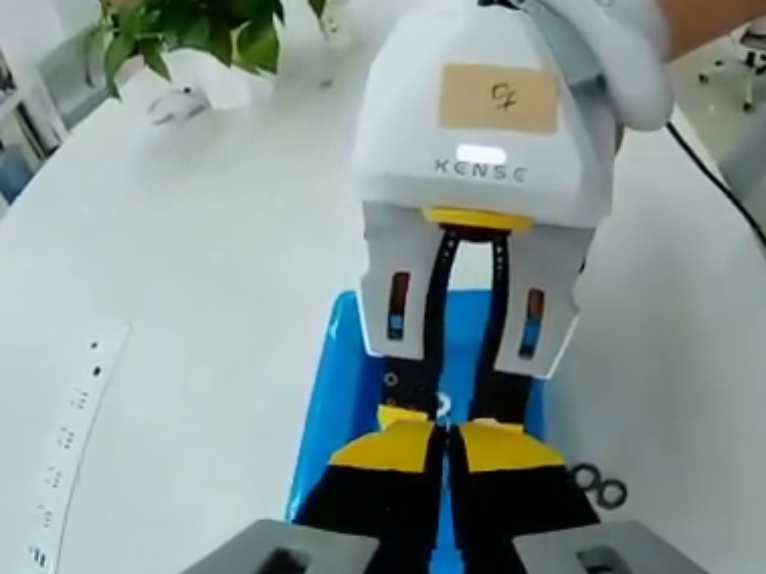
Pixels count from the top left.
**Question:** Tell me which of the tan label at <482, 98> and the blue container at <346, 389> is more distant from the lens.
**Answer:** the blue container

